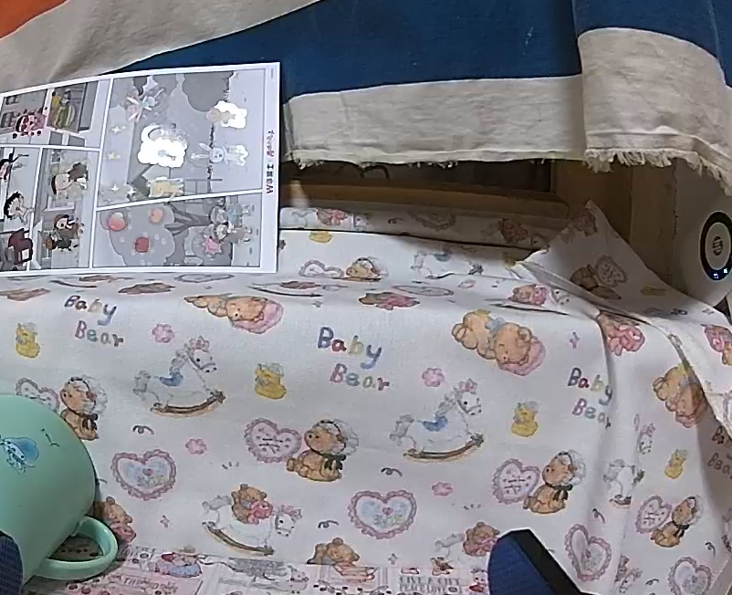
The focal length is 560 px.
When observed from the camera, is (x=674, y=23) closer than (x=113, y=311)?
Yes

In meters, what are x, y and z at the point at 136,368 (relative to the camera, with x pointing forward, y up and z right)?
(0.263, -0.034, -0.114)

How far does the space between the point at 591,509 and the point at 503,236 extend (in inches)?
7.73

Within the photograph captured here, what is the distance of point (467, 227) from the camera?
1.291 feet

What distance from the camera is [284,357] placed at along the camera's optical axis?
26.4 centimetres

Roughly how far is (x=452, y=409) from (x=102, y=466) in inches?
7.50

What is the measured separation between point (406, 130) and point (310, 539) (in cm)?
23.4

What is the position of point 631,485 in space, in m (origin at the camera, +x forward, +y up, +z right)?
(0.268, -0.094, 0.147)

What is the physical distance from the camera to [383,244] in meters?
0.377

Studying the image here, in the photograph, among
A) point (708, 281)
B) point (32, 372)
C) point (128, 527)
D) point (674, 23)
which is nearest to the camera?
point (674, 23)

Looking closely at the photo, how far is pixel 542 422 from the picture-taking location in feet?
0.915

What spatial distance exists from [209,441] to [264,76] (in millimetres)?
260

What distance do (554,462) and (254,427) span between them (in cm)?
16.2

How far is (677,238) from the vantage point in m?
0.352

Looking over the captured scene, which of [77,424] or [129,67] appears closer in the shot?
[77,424]

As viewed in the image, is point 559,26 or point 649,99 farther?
point 559,26

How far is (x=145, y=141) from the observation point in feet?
1.198

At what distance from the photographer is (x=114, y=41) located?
36.7 cm

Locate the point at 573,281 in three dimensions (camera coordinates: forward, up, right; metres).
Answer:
(0.350, 0.013, 0.136)

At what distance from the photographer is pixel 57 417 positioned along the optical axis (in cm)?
26.4

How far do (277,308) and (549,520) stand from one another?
0.192m

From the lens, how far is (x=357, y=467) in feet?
0.918

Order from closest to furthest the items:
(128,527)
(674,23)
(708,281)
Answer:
(674,23) < (128,527) < (708,281)
